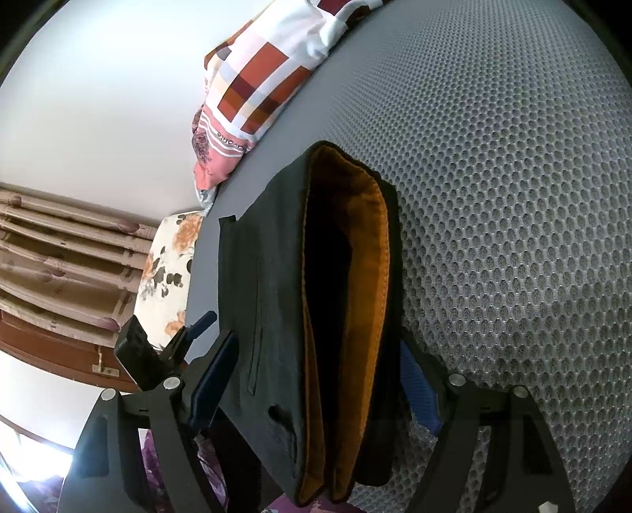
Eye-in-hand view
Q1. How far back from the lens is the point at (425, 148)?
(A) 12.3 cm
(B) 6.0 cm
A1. (A) 12.3 cm

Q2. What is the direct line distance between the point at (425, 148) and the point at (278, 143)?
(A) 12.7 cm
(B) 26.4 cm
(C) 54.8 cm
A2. (B) 26.4 cm

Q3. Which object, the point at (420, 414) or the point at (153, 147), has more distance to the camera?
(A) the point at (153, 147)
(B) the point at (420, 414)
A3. (A) the point at (153, 147)

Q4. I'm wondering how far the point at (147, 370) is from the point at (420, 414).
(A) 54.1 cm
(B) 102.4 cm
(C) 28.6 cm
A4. (C) 28.6 cm

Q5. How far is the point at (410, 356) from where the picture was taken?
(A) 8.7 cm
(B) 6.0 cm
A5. (A) 8.7 cm

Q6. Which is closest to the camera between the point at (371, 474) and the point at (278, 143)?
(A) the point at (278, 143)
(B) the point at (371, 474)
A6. (B) the point at (371, 474)

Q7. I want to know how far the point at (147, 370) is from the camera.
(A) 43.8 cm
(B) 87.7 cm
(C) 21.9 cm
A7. (C) 21.9 cm

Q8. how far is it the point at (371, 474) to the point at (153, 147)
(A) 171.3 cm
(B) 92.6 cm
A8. (B) 92.6 cm

